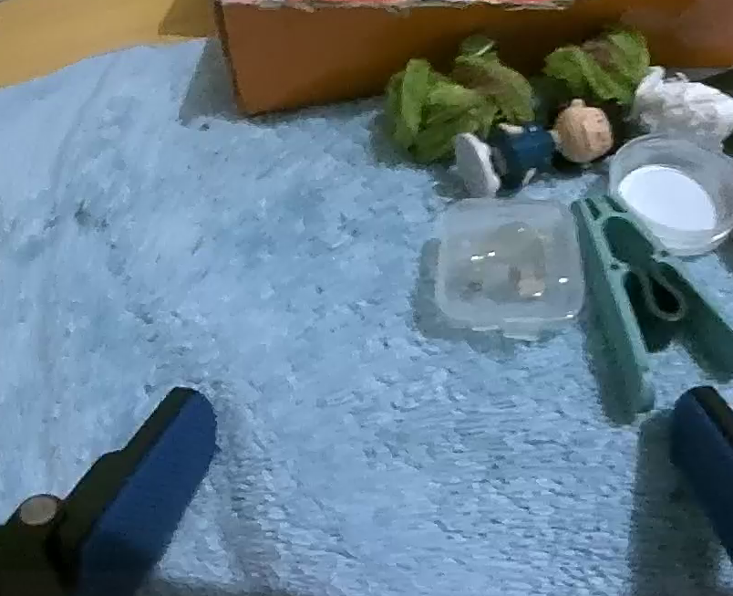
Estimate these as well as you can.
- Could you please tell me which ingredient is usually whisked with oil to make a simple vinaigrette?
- Vinegar
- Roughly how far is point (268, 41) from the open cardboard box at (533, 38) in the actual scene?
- Approx. 0.089 meters
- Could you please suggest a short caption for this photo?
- Small items on a fluffy blue cloth
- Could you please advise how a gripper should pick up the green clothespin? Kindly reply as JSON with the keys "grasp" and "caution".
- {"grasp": "Close the jaws gently across one of its arms or around its body, then lift straight up", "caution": "Squeezing both handle ends together may open it, and nearby items could be bumped"}
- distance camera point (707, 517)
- Approx. 0.091 meters
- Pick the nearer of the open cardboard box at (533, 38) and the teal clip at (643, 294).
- The teal clip
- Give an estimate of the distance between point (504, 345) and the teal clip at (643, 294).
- Approx. 0.034 meters
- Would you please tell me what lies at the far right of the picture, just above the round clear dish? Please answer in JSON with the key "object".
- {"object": "a white, bumpy-textured item"}
